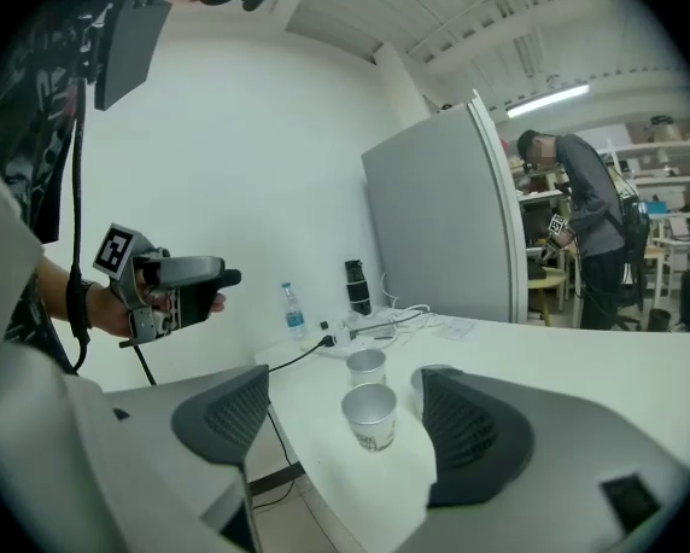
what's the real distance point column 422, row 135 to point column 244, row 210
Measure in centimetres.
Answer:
71.5 cm
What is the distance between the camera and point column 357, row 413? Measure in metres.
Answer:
0.230 m
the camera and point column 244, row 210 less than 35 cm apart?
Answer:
nope
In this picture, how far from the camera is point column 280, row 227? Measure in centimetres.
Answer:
67.5 cm
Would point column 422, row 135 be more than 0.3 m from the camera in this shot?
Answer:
yep
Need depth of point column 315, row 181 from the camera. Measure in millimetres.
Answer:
759 mm
